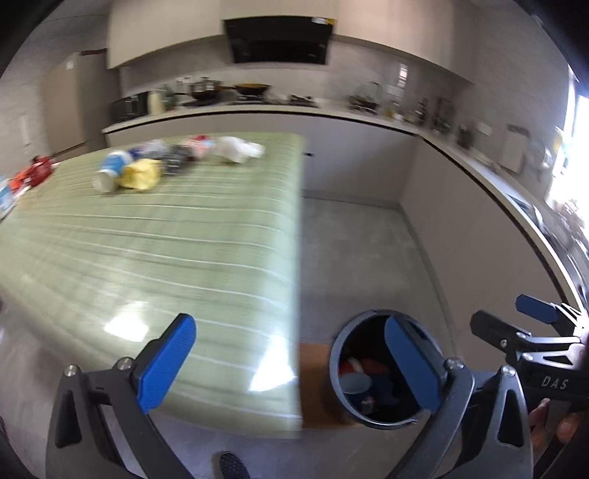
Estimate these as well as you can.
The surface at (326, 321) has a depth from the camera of 43.6 inches.
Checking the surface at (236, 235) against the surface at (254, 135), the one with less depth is the surface at (236, 235).
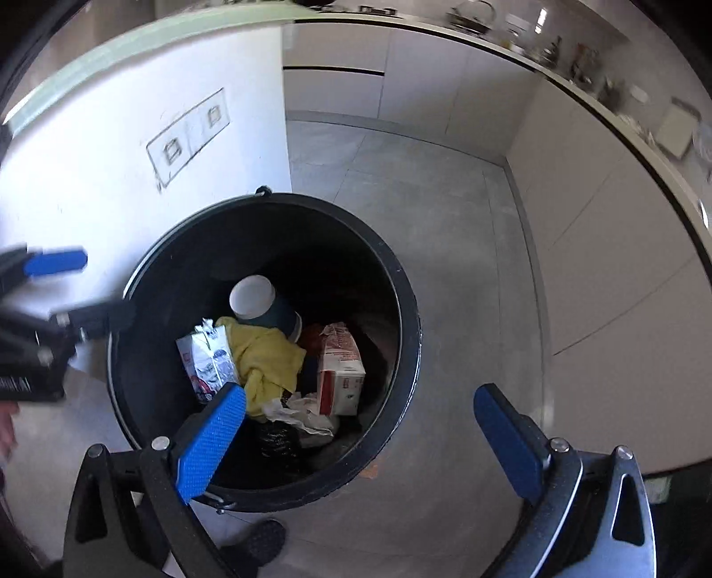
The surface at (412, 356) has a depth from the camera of 6.5 inches.
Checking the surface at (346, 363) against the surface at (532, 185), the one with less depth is the surface at (346, 363).
